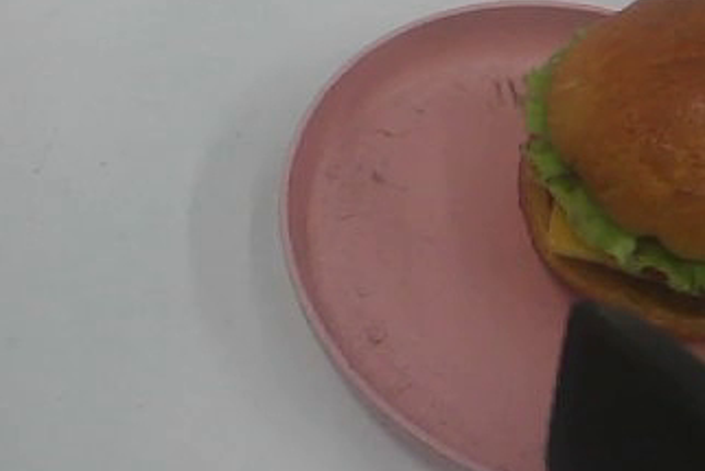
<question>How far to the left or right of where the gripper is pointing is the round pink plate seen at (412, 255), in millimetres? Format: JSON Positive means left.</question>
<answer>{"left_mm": -70}</answer>
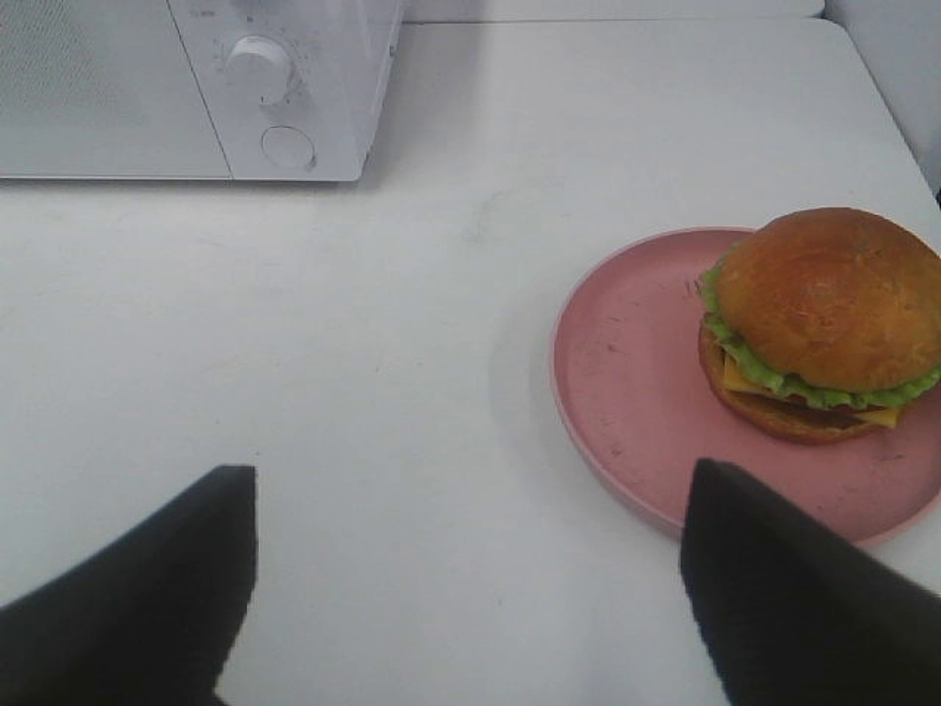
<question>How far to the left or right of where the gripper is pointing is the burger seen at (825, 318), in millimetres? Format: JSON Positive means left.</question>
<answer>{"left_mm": -161}</answer>
